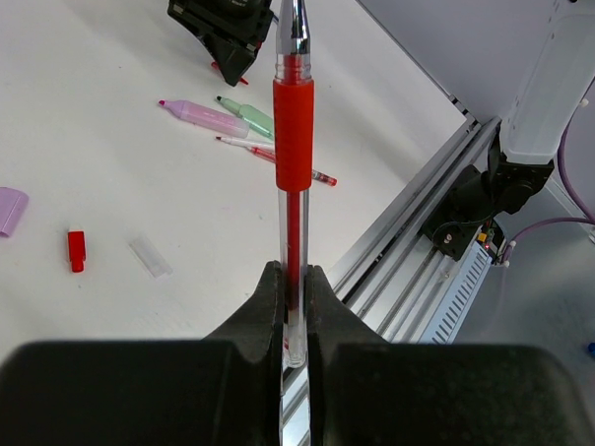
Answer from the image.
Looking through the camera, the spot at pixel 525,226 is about 64 cm away.
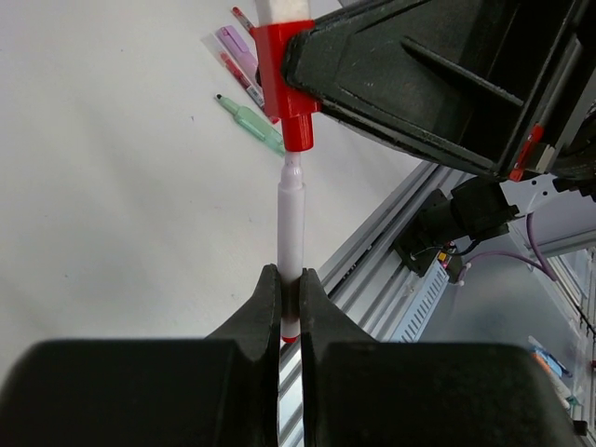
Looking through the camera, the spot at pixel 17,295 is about 27 cm away.
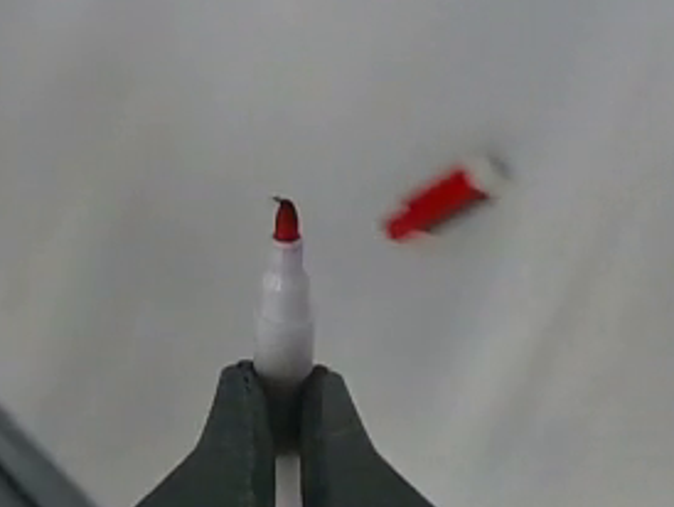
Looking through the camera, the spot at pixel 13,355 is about 42 cm away.
